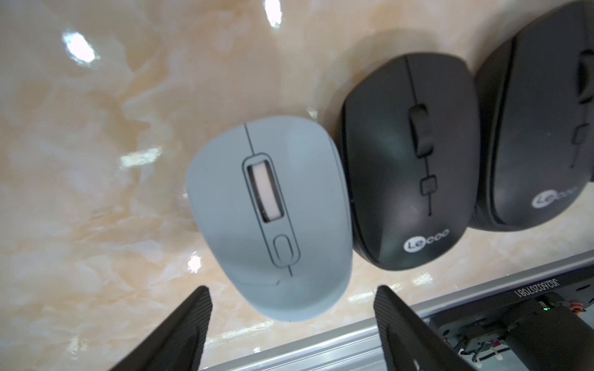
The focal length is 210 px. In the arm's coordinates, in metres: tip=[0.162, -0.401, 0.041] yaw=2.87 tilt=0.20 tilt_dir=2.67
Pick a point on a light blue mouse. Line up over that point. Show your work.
Light blue mouse: at (273, 218)
Spot straight below the gripper: (295, 299)
Gap right in the image ≈ -0.008 m
Gap up in the image ≈ 0.046 m
Image right, in the arm's axes = (cos(yaw), sin(yaw)) = (cos(2.87), sin(2.87)) = (-0.963, 0.268)
Image up, in the arm's axes = (-sin(yaw), cos(yaw)) = (-0.268, -0.963)
Move = gap right · image right + gap up · image up = -0.008 · (-0.963, 0.268) + 0.046 · (-0.268, -0.963) = (-0.005, -0.046) m
New position = tip + move = (0.162, -0.401) + (-0.005, -0.046) = (0.157, -0.447) m
Length of the move = √((-0.005)² + (-0.046)²) = 0.046 m
Already lined up (within 0.02 m)? 0.046 ≥ 0.02, so no
